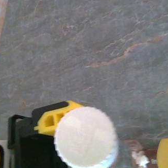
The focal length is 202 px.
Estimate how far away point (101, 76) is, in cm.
43.7
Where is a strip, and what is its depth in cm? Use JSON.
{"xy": [137, 158], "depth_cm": 34.8}
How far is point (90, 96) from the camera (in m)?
0.444
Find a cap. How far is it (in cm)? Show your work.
Position in the image: (86, 140)
Edge pixels: (54, 140), (118, 140)
Span in pixels = 118 - 54 = 64 px
Real span ~ 4.2 cm
Distance = focal length * real span / span in pixels = 202 * 4.2 / 64 = 13.3 cm
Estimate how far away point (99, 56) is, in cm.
44.8
